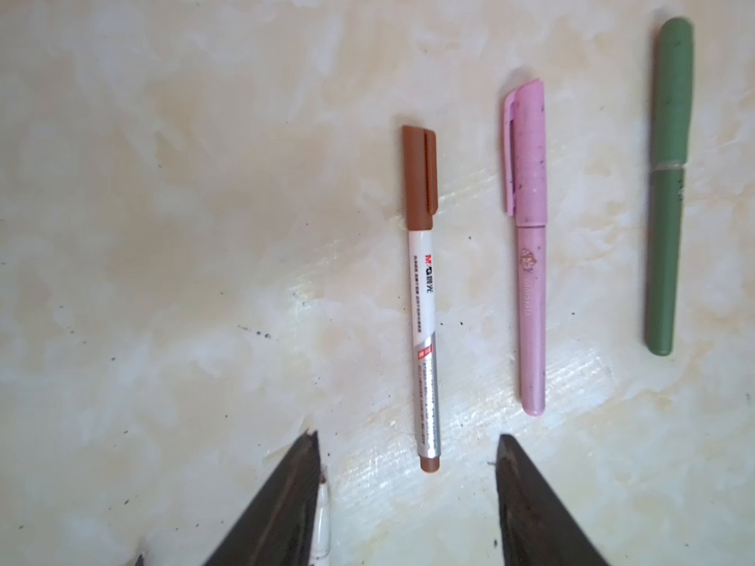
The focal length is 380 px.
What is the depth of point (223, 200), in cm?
16.1
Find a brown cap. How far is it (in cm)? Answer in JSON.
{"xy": [420, 140], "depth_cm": 15.7}
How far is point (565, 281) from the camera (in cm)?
17.7
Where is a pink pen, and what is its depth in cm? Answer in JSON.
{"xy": [522, 112], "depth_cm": 16.1}
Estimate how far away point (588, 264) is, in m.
0.178
